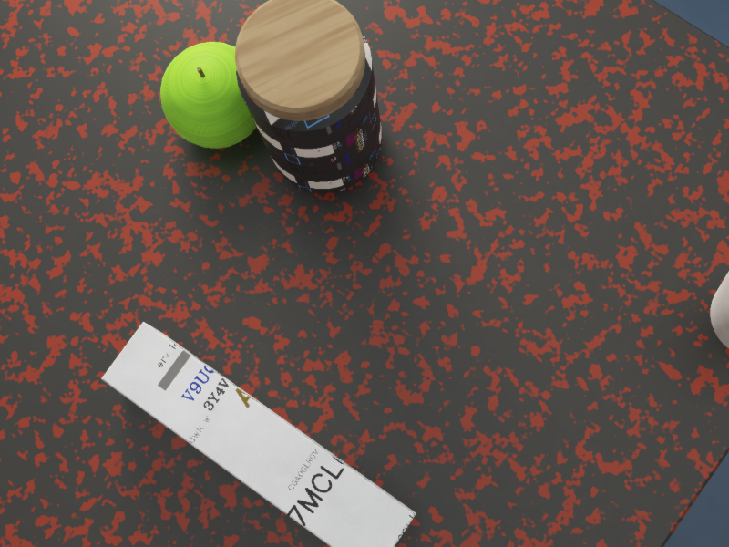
the jar located at [311, 91] depth (from camera) (centimetres): 49.0
the spot at pixel [326, 491] distance to camera (centimetres): 53.7
the box located at [256, 444] z distance from camera (centimetres): 54.5
the spot at pixel [274, 483] distance to camera (centimetres): 53.9
